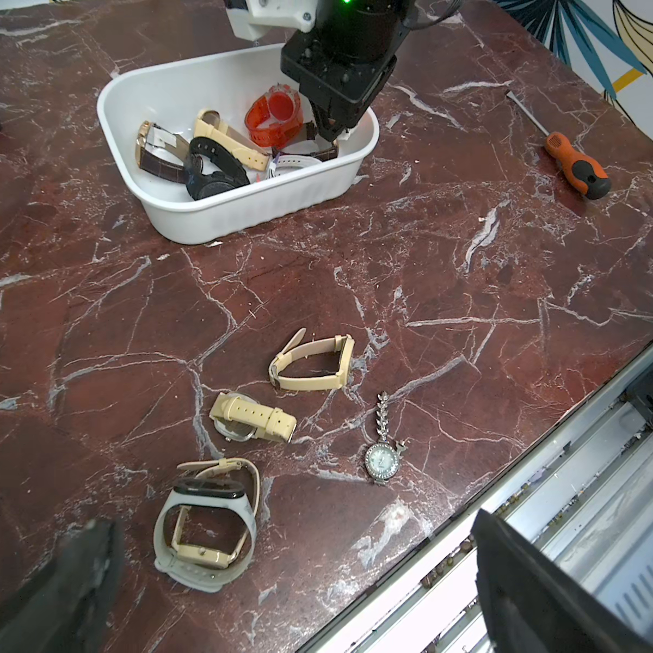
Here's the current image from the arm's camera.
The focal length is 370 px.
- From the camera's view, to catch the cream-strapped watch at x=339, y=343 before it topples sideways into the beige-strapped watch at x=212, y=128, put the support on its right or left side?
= left
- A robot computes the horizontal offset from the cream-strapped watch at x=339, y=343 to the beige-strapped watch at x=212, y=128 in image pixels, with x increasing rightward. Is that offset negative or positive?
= negative
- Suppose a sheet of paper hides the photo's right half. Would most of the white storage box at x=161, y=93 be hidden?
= no
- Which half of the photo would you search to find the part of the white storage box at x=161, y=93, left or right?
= left
